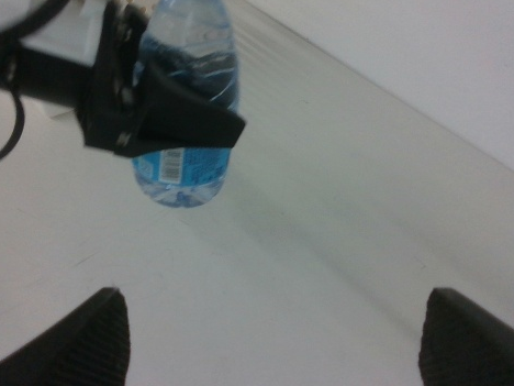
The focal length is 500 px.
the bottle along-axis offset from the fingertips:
19.7 centimetres
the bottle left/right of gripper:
left
